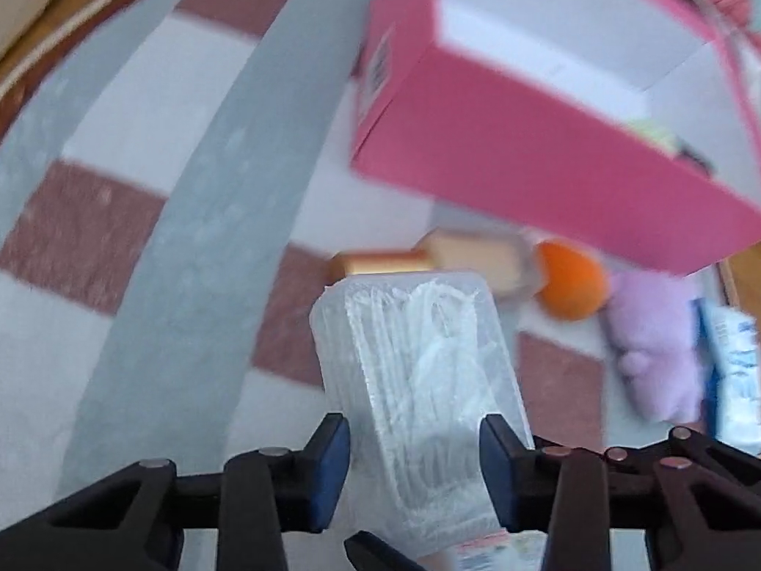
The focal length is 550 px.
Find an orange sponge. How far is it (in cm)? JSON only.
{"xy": [574, 293], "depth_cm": 30.5}
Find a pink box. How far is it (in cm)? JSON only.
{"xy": [525, 51], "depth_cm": 42.3}
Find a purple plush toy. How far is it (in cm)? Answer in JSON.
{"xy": [652, 316], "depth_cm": 31.8}
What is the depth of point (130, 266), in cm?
22.2
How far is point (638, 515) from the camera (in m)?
0.092
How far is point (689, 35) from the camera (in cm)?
39.9
